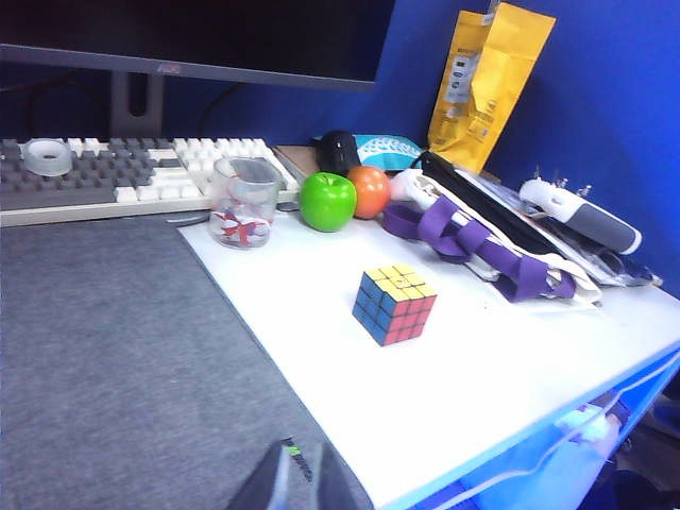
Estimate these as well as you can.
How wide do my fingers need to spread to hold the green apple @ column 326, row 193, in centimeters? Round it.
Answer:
The true width of the green apple @ column 326, row 193 is 8 cm.
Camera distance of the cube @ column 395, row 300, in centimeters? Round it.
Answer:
Relative to the camera, the cube @ column 395, row 300 sits at a depth of 46 cm.
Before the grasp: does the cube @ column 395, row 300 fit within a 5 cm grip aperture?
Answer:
No
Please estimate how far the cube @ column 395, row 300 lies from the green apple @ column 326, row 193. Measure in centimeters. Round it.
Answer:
As the crow flies, the cube @ column 395, row 300 to the green apple @ column 326, row 193 is 23 cm.
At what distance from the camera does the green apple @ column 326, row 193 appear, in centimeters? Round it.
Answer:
Relative to the camera, the green apple @ column 326, row 193 sits at a depth of 64 cm.
